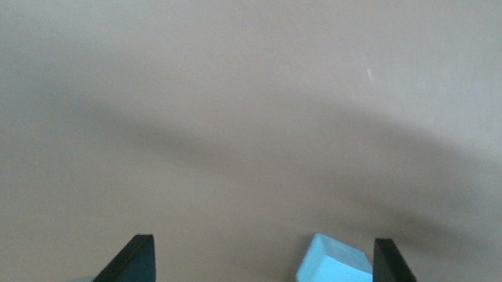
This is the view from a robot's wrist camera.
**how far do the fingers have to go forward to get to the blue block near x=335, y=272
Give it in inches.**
7.5

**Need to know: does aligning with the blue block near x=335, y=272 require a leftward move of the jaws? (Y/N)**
N

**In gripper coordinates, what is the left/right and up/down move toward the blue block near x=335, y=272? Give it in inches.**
right by 2.2, down by 4.2

